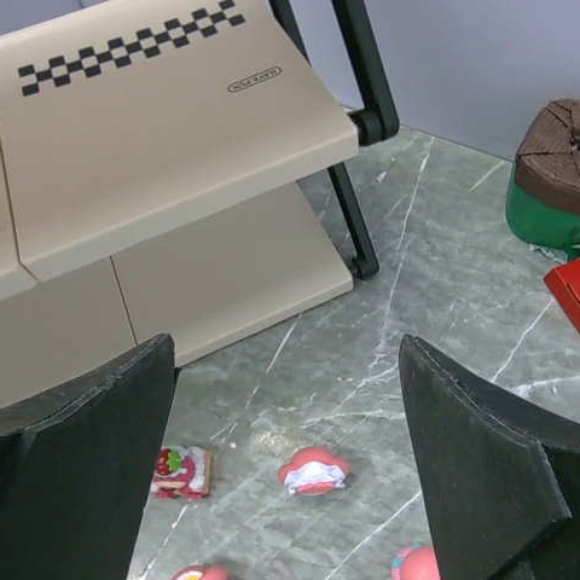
### Current distance from fingertips to the pink toy @ [313, 471] (cm)? Just the number.
27

